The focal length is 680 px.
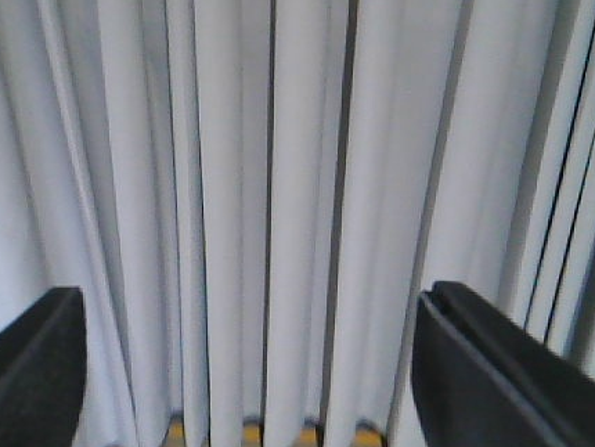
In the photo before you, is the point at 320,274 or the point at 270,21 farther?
the point at 320,274

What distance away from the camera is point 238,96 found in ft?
3.123

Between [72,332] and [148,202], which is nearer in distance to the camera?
[72,332]

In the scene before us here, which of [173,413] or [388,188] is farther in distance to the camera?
[173,413]

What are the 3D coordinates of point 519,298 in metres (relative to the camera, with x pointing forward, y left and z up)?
(1.125, -0.349, -0.116)

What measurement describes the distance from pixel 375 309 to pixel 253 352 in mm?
237

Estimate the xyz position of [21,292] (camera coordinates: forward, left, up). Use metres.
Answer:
(1.000, 0.406, -0.102)

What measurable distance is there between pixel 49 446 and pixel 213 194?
3.059 ft

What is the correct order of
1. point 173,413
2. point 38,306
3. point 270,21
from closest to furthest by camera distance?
point 38,306 < point 270,21 < point 173,413

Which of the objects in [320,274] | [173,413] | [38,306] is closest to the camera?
[38,306]

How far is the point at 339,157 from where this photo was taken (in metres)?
1.046

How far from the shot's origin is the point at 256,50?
3.126 ft

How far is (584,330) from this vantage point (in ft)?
3.838

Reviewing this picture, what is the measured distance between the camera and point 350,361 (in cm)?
121.8

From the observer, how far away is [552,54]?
3.134 feet

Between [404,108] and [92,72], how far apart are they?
0.453m

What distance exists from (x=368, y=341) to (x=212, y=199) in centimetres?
40.8

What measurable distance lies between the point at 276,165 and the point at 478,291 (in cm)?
41.3

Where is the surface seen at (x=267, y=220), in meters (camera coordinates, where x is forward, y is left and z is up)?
(1.116, 0.049, 0.004)

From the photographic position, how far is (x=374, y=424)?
1.403m

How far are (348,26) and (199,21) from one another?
0.689 feet

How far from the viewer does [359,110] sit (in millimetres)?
954

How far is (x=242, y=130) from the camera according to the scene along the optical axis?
0.998 metres
